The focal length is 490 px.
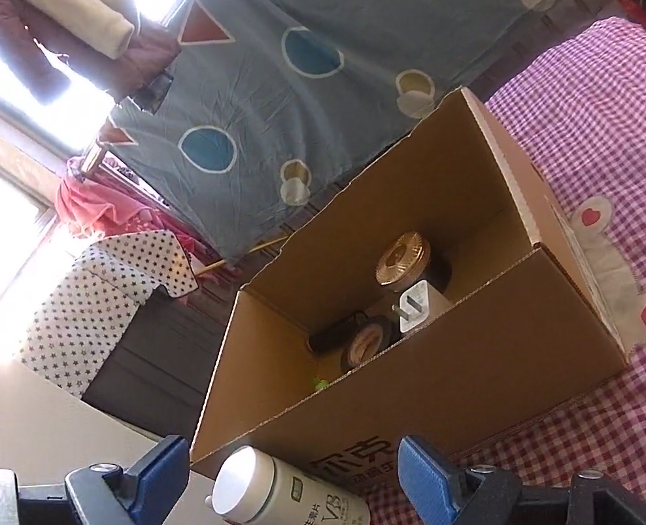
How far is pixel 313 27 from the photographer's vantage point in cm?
140.1

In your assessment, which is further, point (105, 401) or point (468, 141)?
point (105, 401)

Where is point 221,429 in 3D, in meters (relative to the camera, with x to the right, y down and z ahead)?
(-0.082, 0.135, 0.376)

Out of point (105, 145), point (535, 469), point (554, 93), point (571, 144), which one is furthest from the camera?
point (105, 145)

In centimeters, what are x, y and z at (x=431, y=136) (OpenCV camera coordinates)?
(8.5, -10.0, 37.2)

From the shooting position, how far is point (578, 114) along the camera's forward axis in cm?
38.7

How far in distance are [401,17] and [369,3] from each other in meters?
0.105

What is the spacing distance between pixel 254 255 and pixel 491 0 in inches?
52.31

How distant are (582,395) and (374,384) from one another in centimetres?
11.9

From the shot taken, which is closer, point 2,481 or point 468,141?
point 2,481

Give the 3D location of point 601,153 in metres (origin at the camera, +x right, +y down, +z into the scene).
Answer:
(0.220, -0.093, 0.338)

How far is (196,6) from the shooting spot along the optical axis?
1.384 meters

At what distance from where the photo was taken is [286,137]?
1649 millimetres

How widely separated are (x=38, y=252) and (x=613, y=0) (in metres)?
2.314

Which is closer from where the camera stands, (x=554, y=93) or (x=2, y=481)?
(x=2, y=481)

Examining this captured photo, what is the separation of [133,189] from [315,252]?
1634 mm

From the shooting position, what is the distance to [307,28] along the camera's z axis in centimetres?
140.2

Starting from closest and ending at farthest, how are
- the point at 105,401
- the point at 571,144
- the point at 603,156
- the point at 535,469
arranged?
1. the point at 535,469
2. the point at 603,156
3. the point at 571,144
4. the point at 105,401

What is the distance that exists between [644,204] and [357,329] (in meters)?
0.272

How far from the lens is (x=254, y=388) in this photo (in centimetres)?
42.7

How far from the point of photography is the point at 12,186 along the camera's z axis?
1.942 meters

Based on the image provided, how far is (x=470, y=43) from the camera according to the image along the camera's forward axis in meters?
1.369

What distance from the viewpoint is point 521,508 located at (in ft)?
0.260
